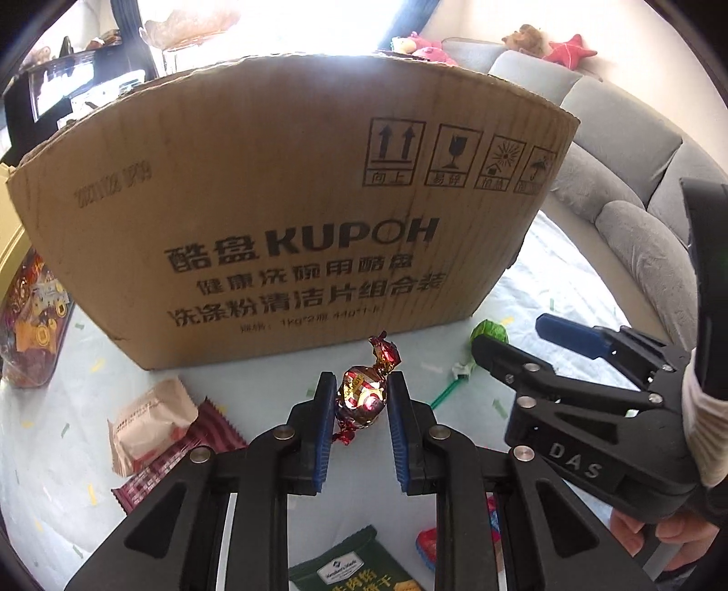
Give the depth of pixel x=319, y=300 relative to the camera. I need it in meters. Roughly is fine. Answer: Approximately 0.13 meters.
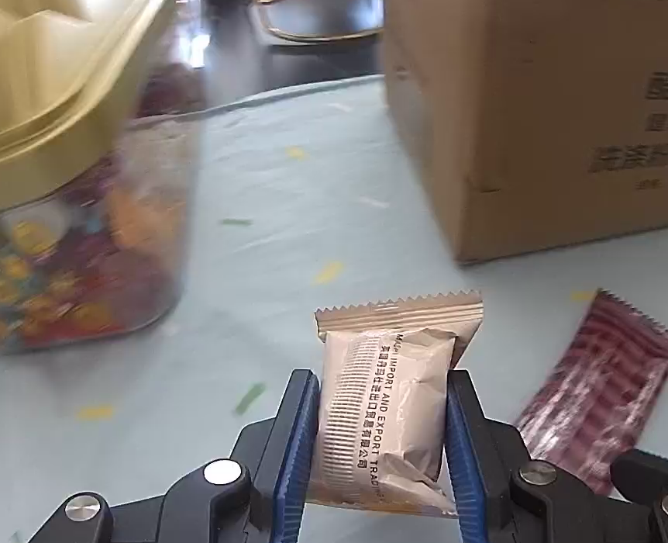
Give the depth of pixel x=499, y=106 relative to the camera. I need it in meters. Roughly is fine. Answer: Approximately 0.14 meters.
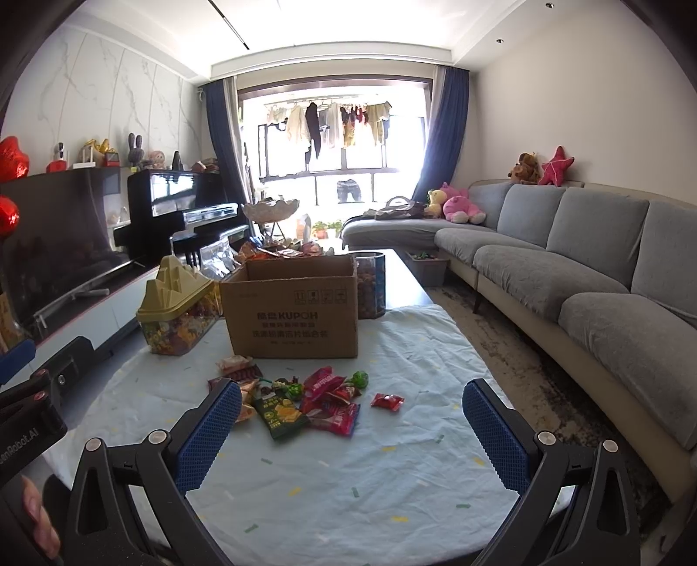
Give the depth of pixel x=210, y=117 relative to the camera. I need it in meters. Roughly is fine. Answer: Approximately 2.22 meters.
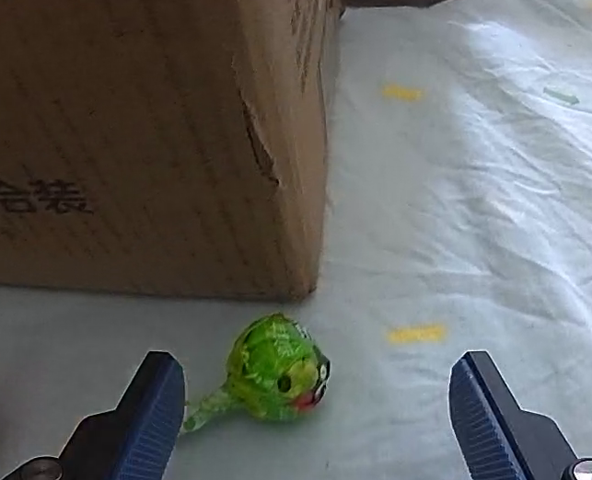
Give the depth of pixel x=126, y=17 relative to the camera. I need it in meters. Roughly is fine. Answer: Approximately 0.08 meters.
